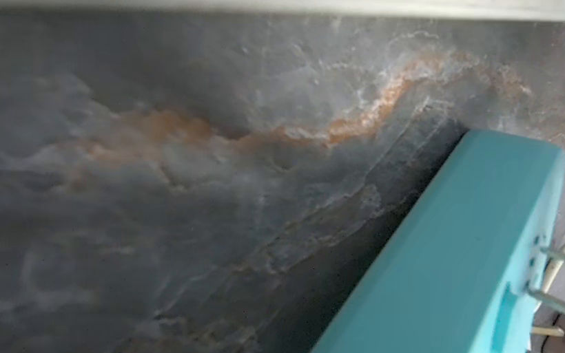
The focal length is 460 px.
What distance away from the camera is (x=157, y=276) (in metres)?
0.089

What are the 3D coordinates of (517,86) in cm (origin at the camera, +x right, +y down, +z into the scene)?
(9.0, -3.2, 16.9)

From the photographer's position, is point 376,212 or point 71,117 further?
point 376,212

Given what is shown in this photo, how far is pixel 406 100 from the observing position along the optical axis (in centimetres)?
12.4

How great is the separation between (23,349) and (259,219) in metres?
0.046

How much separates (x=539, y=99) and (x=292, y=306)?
14.2 centimetres

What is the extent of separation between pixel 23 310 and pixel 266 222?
47 millimetres

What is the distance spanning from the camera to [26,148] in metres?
0.068

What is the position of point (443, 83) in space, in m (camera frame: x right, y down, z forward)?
(0.048, -0.026, 0.134)

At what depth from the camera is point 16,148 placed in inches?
2.65

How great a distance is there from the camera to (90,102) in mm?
72

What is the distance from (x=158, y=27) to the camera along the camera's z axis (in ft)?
0.245

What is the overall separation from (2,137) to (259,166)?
45mm

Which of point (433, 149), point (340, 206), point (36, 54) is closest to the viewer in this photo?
point (36, 54)

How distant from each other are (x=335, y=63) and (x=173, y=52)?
0.127 ft

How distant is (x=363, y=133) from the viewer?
0.381ft

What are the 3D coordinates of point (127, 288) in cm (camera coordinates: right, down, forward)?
(-2.7, 1.9, 8.6)

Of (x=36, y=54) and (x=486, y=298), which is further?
(x=486, y=298)

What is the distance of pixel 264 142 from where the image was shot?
0.096 m

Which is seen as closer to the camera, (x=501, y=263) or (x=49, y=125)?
(x=49, y=125)

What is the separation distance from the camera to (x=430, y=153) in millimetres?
141

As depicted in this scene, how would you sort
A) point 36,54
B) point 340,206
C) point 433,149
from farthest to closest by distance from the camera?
1. point 433,149
2. point 340,206
3. point 36,54
